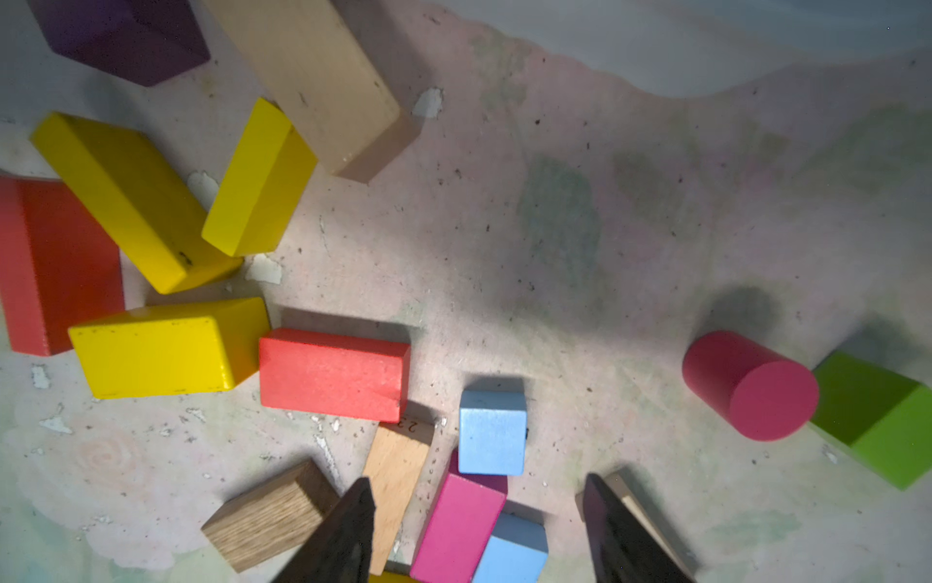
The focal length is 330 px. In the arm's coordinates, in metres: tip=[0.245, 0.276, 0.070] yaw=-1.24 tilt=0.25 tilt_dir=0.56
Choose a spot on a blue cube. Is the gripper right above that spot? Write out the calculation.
Blue cube: pixel (493, 414)
Going straight down, the gripper lands at: (478, 409)
Offset right in the picture ~ 0.007 m
Offset up in the picture ~ -0.001 m
Picture right, in the arm's axes = (cos(yaw), sin(yaw)) = (cos(-1.24), sin(-1.24)) = (0.325, -0.946)
Picture up, in the arm's axes = (-sin(yaw), cos(yaw)) = (0.946, 0.325)
Move = offset right * picture right + offset up * picture up = 0.007 * (0.325, -0.946) + (-0.001) * (0.946, 0.325) = (0.001, -0.007) m
Target = tip + move = (0.245, 0.276) + (0.001, -0.007) = (0.246, 0.269) m
Distance to move = sqrt(0.001**2 + (-0.007)**2) = 0.007 m
Lined up (within 0.02 m)? 0.007 < 0.02, so yes
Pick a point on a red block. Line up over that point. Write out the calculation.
Red block: pixel (322, 373)
Going straight down, the gripper lands at: (478, 409)
Offset right in the picture ~ -0.064 m
Offset up in the picture ~ 0.014 m
Picture right, in the arm's axes = (cos(yaw), sin(yaw)) = (cos(-1.24), sin(-1.24)) = (0.325, -0.946)
Picture up, in the arm's axes = (-sin(yaw), cos(yaw)) = (0.946, 0.325)
Move = offset right * picture right + offset up * picture up = -0.064 * (0.325, -0.946) + 0.014 * (0.946, 0.325) = (-0.008, 0.065) m
Target = tip + move = (0.245, 0.276) + (-0.008, 0.065) = (0.237, 0.341) m
Distance to move = sqrt((-0.008)**2 + 0.065**2) = 0.065 m
Lined up already (within 0.02 m)? 0.065 >= 0.02, so no
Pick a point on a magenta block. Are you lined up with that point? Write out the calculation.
Magenta block: pixel (471, 496)
Going straight down, the gripper lands at: (478, 409)
Offset right in the picture ~ -0.002 m
Offset up in the picture ~ -0.040 m
Picture right, in the arm's axes = (cos(yaw), sin(yaw)) = (cos(-1.24), sin(-1.24)) = (0.325, -0.946)
Picture up, in the arm's axes = (-sin(yaw), cos(yaw)) = (0.946, 0.325)
Move = offset right * picture right + offset up * picture up = -0.002 * (0.325, -0.946) + (-0.040) * (0.946, 0.325) = (-0.038, -0.011) m
Target = tip + move = (0.245, 0.276) + (-0.038, -0.011) = (0.207, 0.265) m
Distance to move = sqrt((-0.038)**2 + (-0.011)**2) = 0.040 m
Lined up (within 0.02 m)? 0.040 >= 0.02, so no
